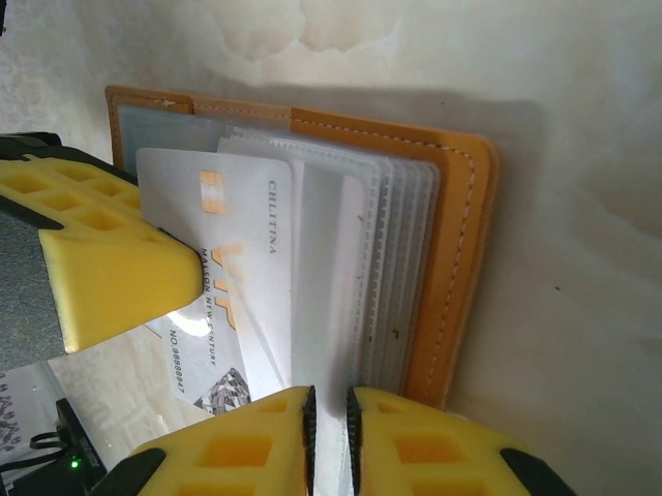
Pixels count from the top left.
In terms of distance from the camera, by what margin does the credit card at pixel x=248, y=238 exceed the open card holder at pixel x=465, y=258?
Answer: 0.023 meters
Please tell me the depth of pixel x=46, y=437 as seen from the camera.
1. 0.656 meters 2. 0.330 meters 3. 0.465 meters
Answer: 3. 0.465 meters
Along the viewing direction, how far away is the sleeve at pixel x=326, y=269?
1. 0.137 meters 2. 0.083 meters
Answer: 2. 0.083 meters
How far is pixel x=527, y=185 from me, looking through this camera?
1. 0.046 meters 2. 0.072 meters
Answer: 2. 0.072 meters
